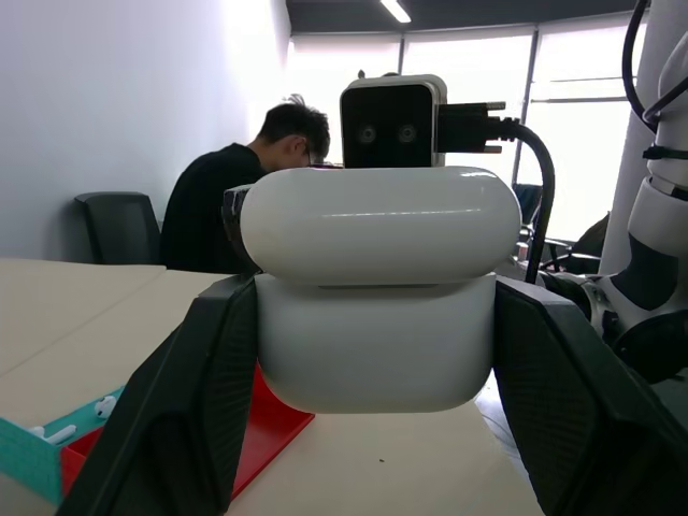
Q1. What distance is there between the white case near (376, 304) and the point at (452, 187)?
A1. distance from the white case near (376, 304) to the point at (452, 187) is roughly 2.7 cm

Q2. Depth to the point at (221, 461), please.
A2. The distance between the lens and the point at (221, 461) is 6.8 cm.

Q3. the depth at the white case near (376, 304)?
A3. The camera is separated from the white case near (376, 304) by 8.5 cm.

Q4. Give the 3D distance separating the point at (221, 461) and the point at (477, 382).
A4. Straight-line distance, the point at (221, 461) to the point at (477, 382): 5.1 cm.

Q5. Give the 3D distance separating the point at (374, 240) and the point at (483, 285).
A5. The point at (483, 285) lies at a distance from the point at (374, 240) of about 2.5 cm.

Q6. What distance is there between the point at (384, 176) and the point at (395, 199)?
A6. Measured in 3D, the distance from the point at (384, 176) to the point at (395, 199) is 0.6 cm.

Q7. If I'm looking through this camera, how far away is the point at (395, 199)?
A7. The camera is separated from the point at (395, 199) by 7.9 cm.

